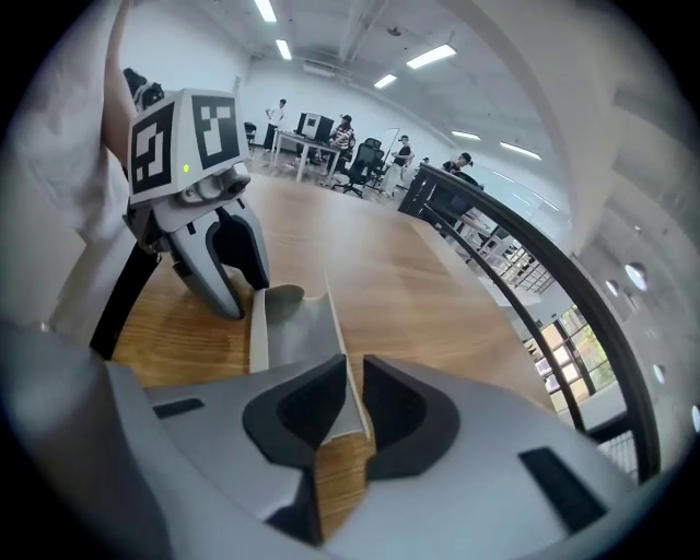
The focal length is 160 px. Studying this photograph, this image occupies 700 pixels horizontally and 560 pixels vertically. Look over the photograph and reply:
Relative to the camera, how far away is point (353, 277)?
28.6 cm

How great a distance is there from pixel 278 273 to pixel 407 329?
214 millimetres

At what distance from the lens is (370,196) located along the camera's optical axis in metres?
3.91

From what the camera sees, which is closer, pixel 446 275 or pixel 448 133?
pixel 446 275

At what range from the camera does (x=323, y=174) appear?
365.8cm

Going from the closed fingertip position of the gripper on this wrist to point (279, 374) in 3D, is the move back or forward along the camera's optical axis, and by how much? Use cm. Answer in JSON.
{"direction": "back", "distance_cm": 3.6}

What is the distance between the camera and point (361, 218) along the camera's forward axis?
0.49 metres

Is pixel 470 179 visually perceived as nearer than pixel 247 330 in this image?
No

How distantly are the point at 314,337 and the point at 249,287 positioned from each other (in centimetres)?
11.1

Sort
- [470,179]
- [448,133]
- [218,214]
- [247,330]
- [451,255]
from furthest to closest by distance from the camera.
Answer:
[448,133] → [470,179] → [451,255] → [247,330] → [218,214]

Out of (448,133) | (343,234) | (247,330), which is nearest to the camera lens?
(247,330)

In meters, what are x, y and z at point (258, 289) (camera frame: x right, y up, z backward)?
(-0.118, -0.016, -0.185)

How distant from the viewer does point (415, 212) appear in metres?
1.08

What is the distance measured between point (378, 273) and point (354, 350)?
0.17m

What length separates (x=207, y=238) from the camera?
0.11m

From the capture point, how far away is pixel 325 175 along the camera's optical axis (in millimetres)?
3600

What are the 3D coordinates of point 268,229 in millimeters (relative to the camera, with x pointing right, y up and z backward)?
(-171, 94, -298)

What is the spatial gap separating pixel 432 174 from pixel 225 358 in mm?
1218

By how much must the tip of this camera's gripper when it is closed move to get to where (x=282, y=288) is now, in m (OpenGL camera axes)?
(-0.081, 0.039, -0.084)

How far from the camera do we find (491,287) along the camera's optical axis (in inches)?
94.96

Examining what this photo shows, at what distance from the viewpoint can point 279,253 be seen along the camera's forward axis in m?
0.26

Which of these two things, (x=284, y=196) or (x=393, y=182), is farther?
(x=393, y=182)

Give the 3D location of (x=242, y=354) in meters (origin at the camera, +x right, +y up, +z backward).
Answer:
(-0.114, -0.079, -0.138)

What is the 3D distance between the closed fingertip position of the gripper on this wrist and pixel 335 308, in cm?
12.0

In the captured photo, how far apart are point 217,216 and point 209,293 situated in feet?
0.23

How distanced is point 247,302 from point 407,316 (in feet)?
0.78

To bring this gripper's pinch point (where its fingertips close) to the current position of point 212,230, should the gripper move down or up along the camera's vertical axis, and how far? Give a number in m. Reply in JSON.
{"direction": "up", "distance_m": 0.094}
